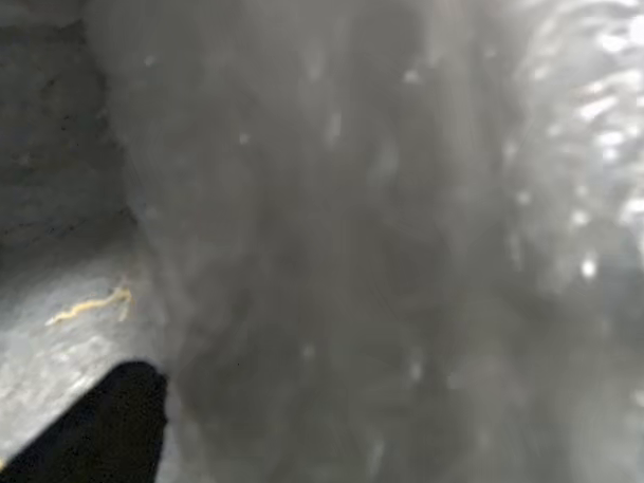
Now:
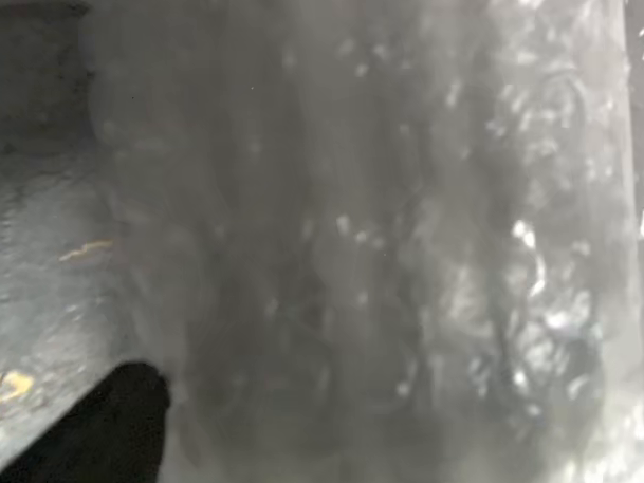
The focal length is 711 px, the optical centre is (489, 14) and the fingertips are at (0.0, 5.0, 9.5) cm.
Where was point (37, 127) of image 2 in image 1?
[18, 171]
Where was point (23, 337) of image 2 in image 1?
[3, 417]
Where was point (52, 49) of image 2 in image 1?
[36, 79]
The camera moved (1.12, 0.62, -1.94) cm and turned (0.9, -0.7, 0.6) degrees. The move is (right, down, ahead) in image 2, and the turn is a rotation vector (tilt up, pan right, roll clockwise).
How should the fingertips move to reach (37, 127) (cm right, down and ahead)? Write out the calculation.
Same point in image 1: (18, 171)
Lens distortion: small
With the camera's turn undone = (18, 171) rotated by (-0.9, 0.7, -0.6) degrees = (30, 186)
Disparity in y = 186 - 127 = 59 px
Pixels from centre = 186 - 14 = 172 px
Depth = (focal length · move down - pixels from centre · move ahead) / disparity = (711 · 0.62 - 172 · (-1.94)) / 59 = (440.82 - (-333.68)) / 59 = 774.5 / 59 = 13.1 cm
Right of the camera = (x - centre x) · depth / focal length = (37 - 489) · 13.1 / 711 = -8.3 cm
Down from the camera = (y - centre y) · depth / focal length = (127 - 14) · 13.1 / 711 = 2.1 cm
Offset = (right, down, depth) - fingertips = (-8.3, 2.1, 13.1) - (0.0, 5.0, 9.5) = (-8.3, -2.9, 3.6) cm
Between the fingers? no
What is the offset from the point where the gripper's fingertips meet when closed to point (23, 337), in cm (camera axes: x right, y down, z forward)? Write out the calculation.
Same point in image 1: (3, 417)
Lens distortion: small
With the camera's turn undone = (3, 417) rotated by (-0.9, 0.7, -0.6) degrees = (16, 434)
Disparity in y = 434 - 337 = 97 px
Pixels from centre = 434 - 14 = 420 px
Depth = (focal length · move down - pixels from centre · move ahead) / disparity = (711 · 0.62 - 420 · (-1.94)) / 97 = (440.82 - (-814.8)) / 97 = 1255.62 / 97 = 12.9 cm
Right of the camera ≈ -8.4 cm
Down from the camera ≈ 5.6 cm
Offset = (right, down, depth) - fingertips = (-8.4, 5.6, 12.9) - (0.0, 5.0, 9.5) = (-8.4, 0.6, 3.4) cm
Between the fingers? no
